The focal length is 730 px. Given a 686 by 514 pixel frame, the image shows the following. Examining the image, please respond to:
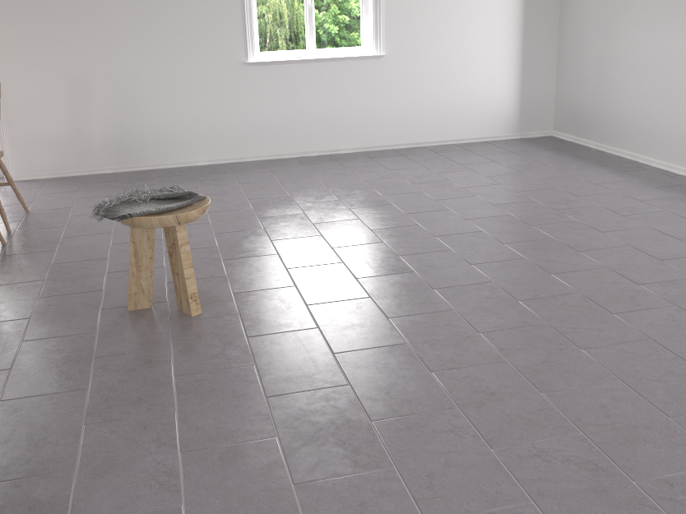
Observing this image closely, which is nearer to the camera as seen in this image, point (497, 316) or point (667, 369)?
point (667, 369)

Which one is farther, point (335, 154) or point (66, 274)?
point (335, 154)

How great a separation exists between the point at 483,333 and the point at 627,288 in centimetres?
86

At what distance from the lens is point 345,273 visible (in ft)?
12.1

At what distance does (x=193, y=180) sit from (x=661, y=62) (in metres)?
3.70

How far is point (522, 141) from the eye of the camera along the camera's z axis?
6859 millimetres

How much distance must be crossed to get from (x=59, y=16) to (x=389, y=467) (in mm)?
4969

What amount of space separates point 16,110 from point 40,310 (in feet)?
10.3

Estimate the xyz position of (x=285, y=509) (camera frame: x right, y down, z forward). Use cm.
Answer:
(-15, 68, 198)

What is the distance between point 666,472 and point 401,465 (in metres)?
0.74

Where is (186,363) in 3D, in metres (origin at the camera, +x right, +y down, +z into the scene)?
(-0.60, 0.41, 2.80)

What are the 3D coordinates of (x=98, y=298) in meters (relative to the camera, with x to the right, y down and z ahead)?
(-1.17, 0.20, 3.46)

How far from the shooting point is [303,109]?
21.1 ft

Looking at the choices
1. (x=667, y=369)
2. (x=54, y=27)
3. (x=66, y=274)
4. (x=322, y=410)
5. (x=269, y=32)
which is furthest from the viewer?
(x=269, y=32)

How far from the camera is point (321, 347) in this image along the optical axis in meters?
2.89

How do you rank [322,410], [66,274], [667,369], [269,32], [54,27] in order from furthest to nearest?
[269,32], [54,27], [66,274], [667,369], [322,410]

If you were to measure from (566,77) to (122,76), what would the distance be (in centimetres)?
398

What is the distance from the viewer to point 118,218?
3.04 meters

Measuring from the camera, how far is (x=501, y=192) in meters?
5.09

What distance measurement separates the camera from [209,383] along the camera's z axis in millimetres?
2644

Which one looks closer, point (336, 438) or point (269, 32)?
point (336, 438)

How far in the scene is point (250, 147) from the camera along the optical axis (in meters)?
6.41

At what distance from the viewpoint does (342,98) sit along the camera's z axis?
6.48 meters
